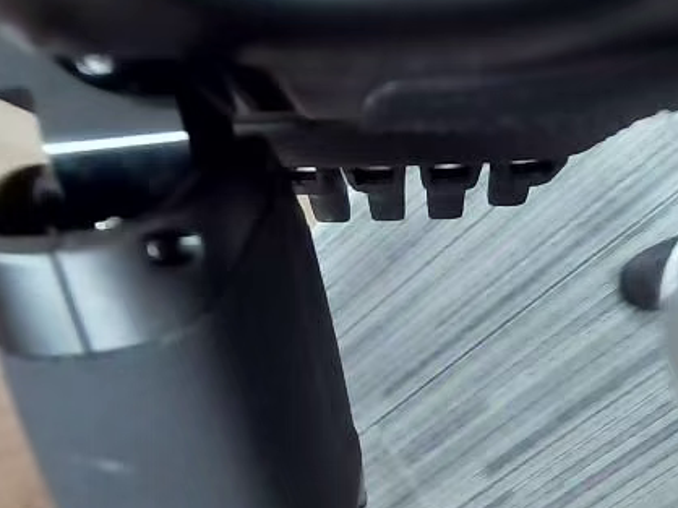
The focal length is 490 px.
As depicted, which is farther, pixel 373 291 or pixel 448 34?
pixel 373 291

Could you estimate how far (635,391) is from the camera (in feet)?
1.648

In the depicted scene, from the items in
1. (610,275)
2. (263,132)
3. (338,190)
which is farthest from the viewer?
(610,275)

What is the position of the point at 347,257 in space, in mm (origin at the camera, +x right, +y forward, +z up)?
(13, 660, -5)

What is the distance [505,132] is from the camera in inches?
2.94

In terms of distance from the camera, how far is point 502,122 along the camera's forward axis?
0.062m

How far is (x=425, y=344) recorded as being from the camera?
60.3 cm

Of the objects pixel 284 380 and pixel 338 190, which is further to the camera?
pixel 338 190

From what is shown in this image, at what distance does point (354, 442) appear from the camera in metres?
0.086

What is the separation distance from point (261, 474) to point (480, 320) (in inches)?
21.95

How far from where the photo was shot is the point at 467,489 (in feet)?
1.843

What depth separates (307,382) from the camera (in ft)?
0.209

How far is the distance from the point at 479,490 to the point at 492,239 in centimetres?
30.1

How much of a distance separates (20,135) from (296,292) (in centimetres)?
31.0

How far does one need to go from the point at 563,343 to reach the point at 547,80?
55.6 cm

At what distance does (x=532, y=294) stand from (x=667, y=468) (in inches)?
9.11

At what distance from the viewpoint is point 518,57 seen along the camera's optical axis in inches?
1.84

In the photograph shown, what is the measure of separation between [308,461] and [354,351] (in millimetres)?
588

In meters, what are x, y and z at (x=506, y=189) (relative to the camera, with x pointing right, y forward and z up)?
(0.040, 0.113, 0.015)

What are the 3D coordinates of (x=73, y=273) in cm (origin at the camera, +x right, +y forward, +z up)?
(-2.1, 4.3, -0.2)

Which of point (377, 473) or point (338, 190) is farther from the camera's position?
point (377, 473)

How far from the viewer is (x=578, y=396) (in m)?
0.525

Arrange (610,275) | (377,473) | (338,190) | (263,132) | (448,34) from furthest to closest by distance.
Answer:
(377,473) → (610,275) → (338,190) → (263,132) → (448,34)
